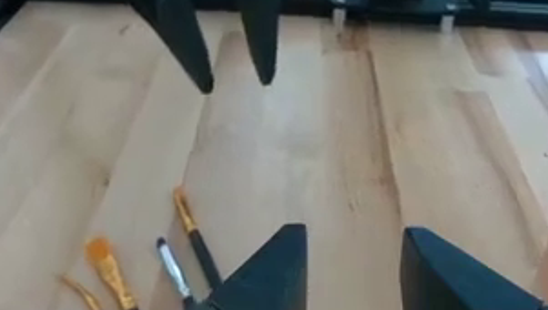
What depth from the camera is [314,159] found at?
40.7cm

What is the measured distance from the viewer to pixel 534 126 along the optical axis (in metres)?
0.447

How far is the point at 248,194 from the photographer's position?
0.374 metres

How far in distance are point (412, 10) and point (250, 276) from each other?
53.3cm

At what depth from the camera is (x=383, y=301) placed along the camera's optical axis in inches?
12.04

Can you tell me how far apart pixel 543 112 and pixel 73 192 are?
1.175ft

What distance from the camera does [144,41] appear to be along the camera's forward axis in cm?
54.2

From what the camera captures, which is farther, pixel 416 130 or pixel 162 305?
pixel 416 130

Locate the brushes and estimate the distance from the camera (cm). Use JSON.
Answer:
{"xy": [121, 283], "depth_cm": 30.7}

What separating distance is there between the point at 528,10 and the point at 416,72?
0.580ft

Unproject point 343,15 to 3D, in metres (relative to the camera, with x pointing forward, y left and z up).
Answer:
(0.573, -0.067, 0.133)

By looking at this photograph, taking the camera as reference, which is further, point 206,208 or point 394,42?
point 394,42

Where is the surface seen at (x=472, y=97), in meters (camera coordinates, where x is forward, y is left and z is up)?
(0.480, -0.164, 0.047)

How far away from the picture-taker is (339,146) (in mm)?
420

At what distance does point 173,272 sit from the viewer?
1.035 ft

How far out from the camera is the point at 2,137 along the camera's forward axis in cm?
41.6

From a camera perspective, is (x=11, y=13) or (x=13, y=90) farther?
(x=11, y=13)

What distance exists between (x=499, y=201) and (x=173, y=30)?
0.244 metres
